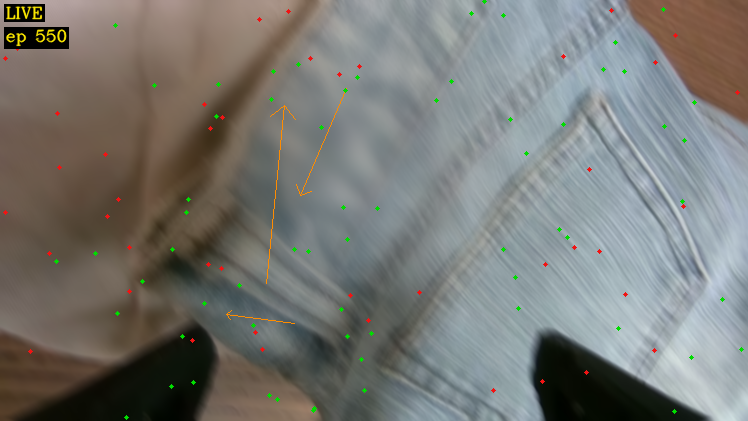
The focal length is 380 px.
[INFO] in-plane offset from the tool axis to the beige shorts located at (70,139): 7.3 centimetres left, 4.8 centimetres up.
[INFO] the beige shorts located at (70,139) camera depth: 9.2 centimetres.
